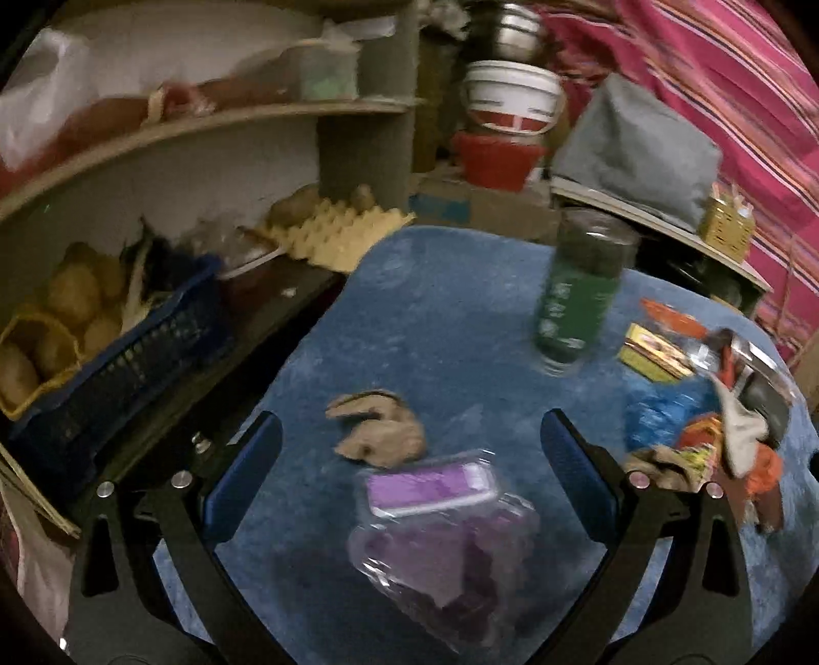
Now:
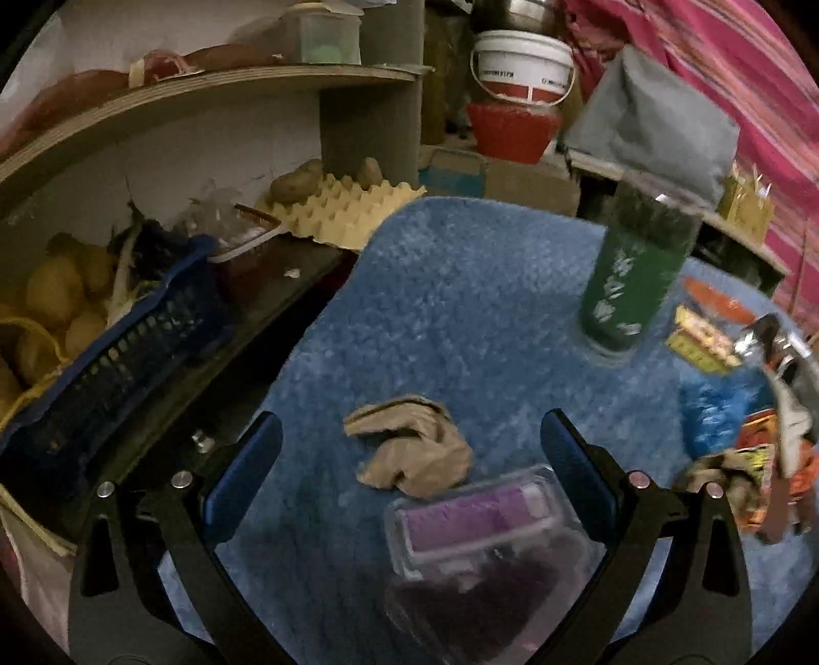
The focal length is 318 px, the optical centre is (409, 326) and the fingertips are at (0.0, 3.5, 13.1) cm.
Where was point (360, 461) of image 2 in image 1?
[338, 441]
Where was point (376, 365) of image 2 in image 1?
[355, 370]
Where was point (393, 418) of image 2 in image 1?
[363, 405]
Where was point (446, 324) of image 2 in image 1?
[416, 338]
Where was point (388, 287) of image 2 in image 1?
[369, 306]
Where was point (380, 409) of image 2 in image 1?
[353, 399]
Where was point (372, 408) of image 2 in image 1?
[347, 398]
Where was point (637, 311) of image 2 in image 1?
[577, 327]
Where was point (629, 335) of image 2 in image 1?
[572, 348]
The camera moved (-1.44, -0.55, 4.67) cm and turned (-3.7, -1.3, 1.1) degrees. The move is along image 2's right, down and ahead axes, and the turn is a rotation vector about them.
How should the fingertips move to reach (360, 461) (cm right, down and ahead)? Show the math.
Match in image 1: (338, 441)
Lens distortion: small
With the camera's turn undone = (338, 441) rotated by (3.7, 1.3, -1.1) degrees = (349, 419)
Parallax in y = 419 - 461 = -42 px
Pixels from centre = 419 - 326 = 93 px
Depth = (focal length * move down - pixels from centre * move ahead) / parallax = (318 * (-0.55) - 93 * 4.67) / (-42) = (-174.9 - 434.31) / (-42) = -609.21 / (-42) = 14.5 cm
Right of the camera: about -2.4 cm
Down from the camera: about 6.7 cm
From the fingertips = (right, down, depth) - fingertips = (-2.4, 6.7, 14.5) - (0.0, 3.5, 13.1) = (-2.4, 3.2, 1.4) cm
Between the fingers? no
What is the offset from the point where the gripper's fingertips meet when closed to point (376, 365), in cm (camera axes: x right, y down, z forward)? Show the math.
Match in image 1: (355, 370)
Lens distortion: too large to triangulate
Depth by eye: about 19.2 cm
Right of the camera = (x - centre x) * depth / focal length = (376 - 409) * 19.2 / 318 = -2.0 cm
Down from the camera = (y - centre y) * depth / focal length = (365 - 326) * 19.2 / 318 = 2.4 cm
From the fingertips = (right, down, depth) - fingertips = (-2.0, 2.4, 19.2) - (0.0, 3.5, 13.1) = (-2.0, -1.1, 6.1) cm
Between the fingers? no
